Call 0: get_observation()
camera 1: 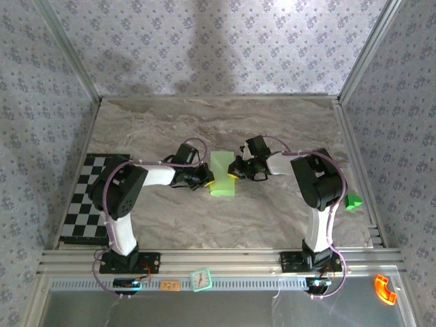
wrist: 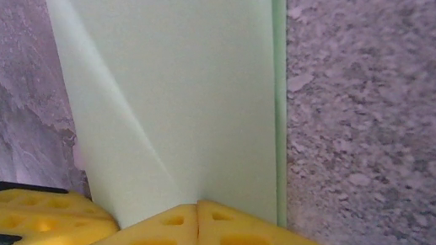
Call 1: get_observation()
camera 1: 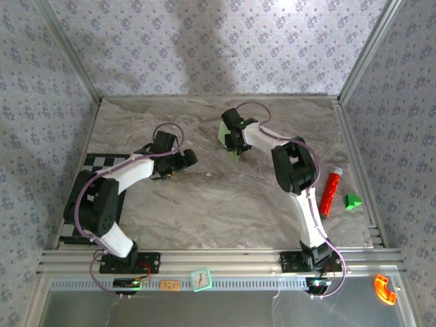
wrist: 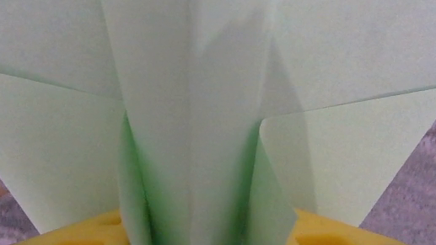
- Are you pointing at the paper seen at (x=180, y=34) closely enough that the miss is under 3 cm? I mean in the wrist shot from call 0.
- Nope.
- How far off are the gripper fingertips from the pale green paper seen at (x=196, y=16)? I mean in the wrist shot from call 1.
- It's 5.6 cm.
